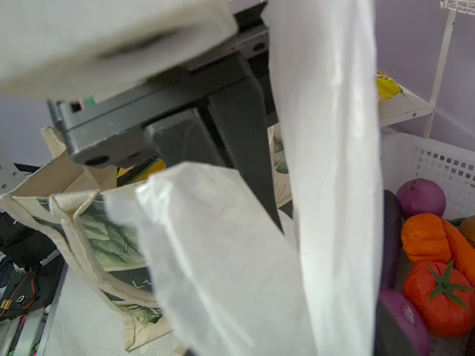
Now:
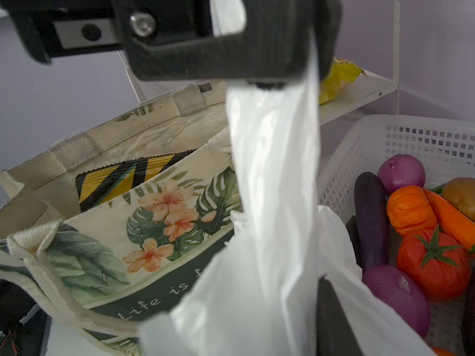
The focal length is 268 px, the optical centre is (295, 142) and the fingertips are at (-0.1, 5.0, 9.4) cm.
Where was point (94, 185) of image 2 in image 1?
[132, 164]
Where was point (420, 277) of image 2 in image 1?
[425, 309]
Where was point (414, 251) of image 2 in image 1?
[423, 282]
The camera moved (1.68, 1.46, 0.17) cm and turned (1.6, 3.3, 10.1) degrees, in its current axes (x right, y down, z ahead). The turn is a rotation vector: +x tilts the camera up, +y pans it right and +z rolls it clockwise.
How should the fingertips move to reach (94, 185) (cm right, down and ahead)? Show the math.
Same point in image 1: (132, 164)
Lens distortion: small
Corrected for the turn = (132, 164) rotated by (-1.6, -3.3, -10.1) degrees = (117, 203)
Shift in x = 117 - 94 = 23 px
Pixels from centre = 117 - 295 = -178 px
Depth = (focal length × move right - pixels from centre × move ahead) / shift = (268 × 1.68 - (-178) × 0.17) / 23 = (450.24 - (-30.26)) / 23 = 480.5 / 23 = 20.9 cm
Right of the camera ≈ -15.7 cm
Down from the camera ≈ 3.2 cm
From the fingertips = (right, down, depth) - fingertips = (-15.7, 3.2, 20.9) - (-0.1, 5.0, 9.4) = (-15.6, -1.8, 11.5) cm
Would the fingertips close on that exact spot? no
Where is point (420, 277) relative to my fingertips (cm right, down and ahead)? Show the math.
Same point in image 1: (425, 309)
Lens distortion: small, but non-square pixels can throw off triangulation
Depth by eye ≈ 29.3 cm
Right of the camera ≈ 13.7 cm
Down from the camera ≈ 13.8 cm
From the fingertips = (right, down, depth) - fingertips = (13.7, 13.8, 29.3) - (-0.1, 5.0, 9.4) = (13.8, 8.8, 19.9) cm
Would the fingertips close on that exact spot? no
